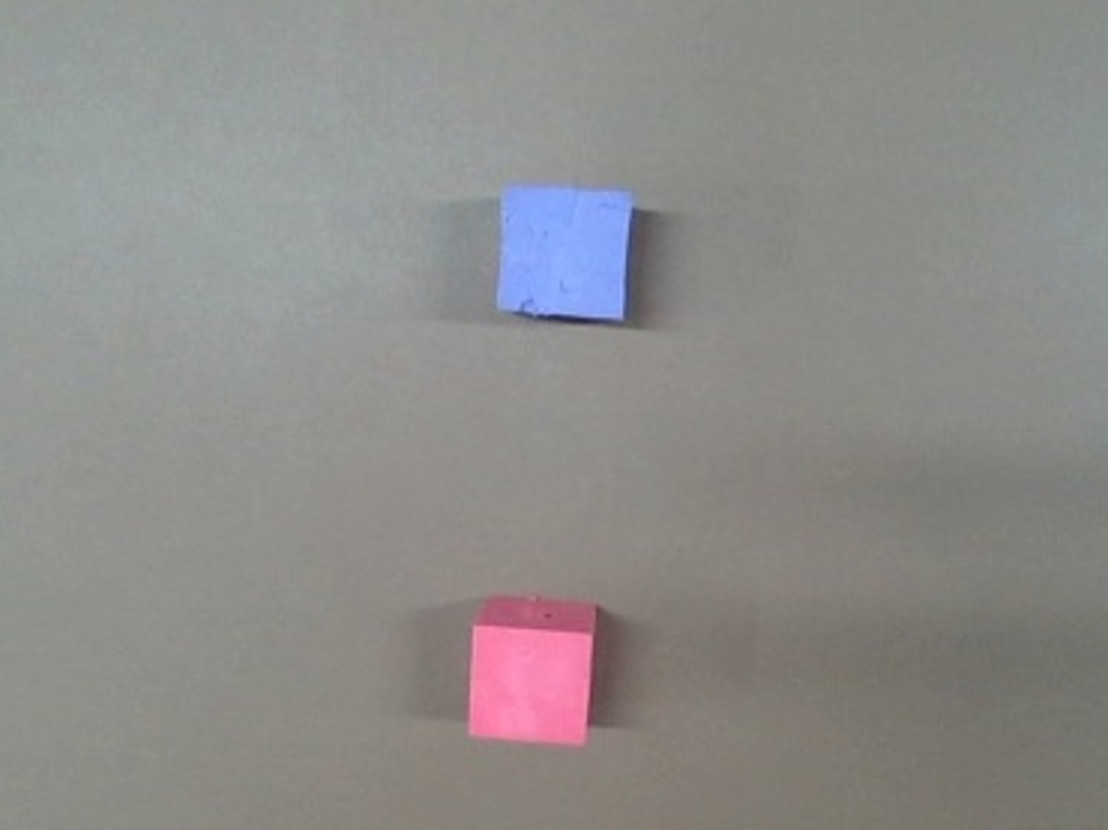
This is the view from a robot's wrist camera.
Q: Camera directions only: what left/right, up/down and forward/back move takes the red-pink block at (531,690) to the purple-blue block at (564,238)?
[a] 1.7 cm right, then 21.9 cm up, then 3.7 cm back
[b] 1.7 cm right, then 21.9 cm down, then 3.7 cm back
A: [a]
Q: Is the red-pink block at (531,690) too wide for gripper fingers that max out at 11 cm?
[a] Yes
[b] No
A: [b]
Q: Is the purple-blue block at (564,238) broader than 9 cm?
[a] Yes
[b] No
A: [b]
